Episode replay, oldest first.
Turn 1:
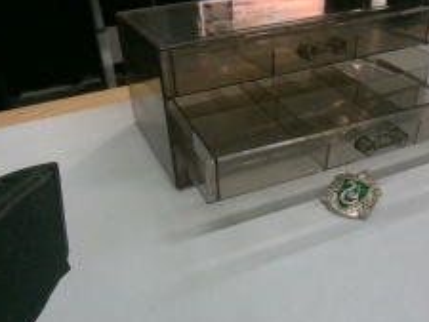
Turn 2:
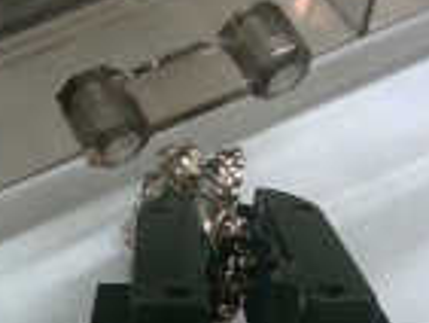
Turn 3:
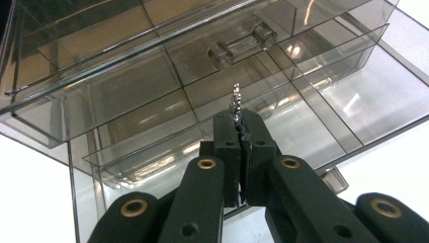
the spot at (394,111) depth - 6.8 inches
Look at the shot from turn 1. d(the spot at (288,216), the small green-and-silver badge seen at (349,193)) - 1.7 inches
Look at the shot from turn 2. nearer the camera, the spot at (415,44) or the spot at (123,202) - The spot at (123,202)
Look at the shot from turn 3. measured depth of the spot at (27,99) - 3.6 inches
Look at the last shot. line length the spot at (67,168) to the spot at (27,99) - 5.1 inches
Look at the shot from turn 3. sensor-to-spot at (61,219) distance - 6.8 inches
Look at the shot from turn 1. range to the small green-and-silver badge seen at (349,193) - 10.9 inches
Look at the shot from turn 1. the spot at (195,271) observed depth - 9.5 inches
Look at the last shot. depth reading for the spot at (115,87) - 4.1 inches
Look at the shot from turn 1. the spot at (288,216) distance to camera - 10.9 inches
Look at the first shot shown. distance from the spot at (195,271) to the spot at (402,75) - 9.4 inches
